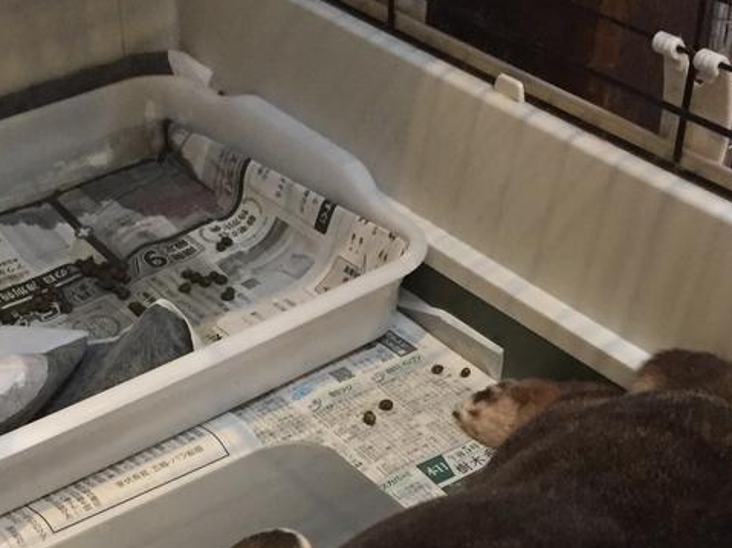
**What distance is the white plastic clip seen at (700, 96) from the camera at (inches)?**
~39.5in

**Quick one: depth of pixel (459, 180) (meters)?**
~1.100m

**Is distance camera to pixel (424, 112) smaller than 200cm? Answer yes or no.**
Yes

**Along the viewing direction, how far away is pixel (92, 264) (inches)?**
~45.4in

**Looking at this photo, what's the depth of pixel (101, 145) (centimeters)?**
~124.5cm

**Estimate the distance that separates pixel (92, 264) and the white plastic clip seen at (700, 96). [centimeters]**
~33.0cm

